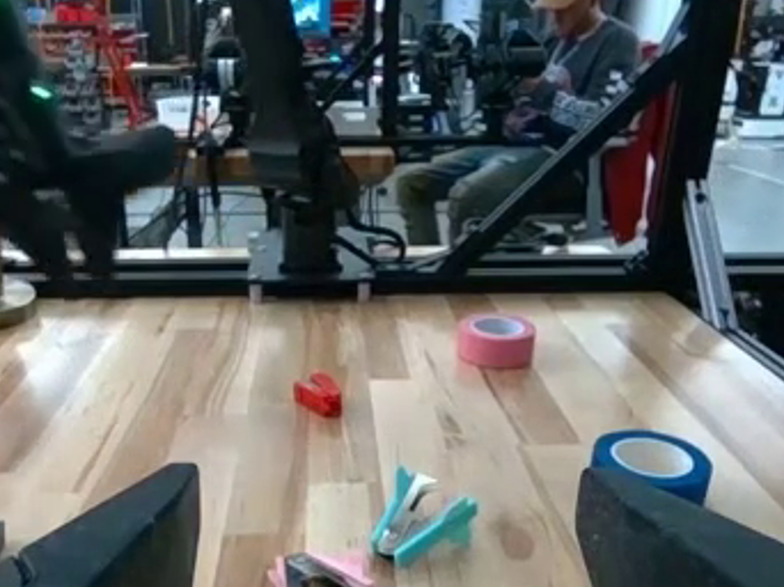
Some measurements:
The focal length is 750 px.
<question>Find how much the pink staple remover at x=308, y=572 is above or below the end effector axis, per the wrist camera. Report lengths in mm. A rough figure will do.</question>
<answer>down by 144</answer>
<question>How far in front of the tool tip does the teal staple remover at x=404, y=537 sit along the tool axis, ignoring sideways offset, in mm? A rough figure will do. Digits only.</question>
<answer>237</answer>
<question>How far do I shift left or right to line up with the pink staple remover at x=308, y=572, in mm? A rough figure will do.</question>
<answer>left by 19</answer>
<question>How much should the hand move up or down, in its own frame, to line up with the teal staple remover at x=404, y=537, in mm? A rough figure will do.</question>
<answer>down by 148</answer>
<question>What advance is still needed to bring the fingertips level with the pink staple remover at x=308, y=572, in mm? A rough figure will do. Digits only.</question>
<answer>200</answer>
